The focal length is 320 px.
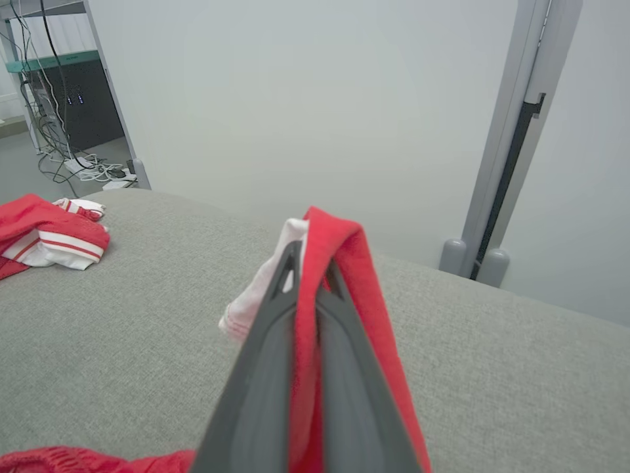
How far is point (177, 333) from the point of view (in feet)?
0.871

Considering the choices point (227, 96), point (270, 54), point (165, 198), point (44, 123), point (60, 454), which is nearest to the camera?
point (60, 454)

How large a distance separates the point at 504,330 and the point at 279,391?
0.889 feet

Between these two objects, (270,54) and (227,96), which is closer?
(270,54)

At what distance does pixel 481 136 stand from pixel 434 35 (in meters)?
0.162

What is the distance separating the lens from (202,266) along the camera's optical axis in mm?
343

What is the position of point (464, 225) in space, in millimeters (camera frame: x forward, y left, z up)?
(564, -262, 21)

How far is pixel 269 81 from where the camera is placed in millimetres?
621

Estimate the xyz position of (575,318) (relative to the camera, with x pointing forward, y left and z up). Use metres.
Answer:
(0.292, -0.240, -0.075)

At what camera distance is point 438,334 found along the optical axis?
10.37 inches

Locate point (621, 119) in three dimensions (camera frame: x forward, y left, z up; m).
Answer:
(0.388, -0.384, 0.147)

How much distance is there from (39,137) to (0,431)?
2105 millimetres

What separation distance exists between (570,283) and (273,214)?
0.606 meters

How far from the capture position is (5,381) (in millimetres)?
232

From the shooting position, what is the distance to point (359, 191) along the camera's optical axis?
25.10 inches

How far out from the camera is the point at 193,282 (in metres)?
0.321

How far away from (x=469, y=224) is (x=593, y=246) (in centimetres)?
17.6

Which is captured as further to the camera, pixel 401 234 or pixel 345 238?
pixel 401 234

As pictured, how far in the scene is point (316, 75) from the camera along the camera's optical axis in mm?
566

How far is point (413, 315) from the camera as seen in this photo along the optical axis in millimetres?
283

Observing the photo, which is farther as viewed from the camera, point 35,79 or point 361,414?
point 35,79

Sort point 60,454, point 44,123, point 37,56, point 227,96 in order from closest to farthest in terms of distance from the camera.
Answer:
point 60,454 < point 227,96 < point 37,56 < point 44,123

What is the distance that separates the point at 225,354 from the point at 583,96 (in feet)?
1.686
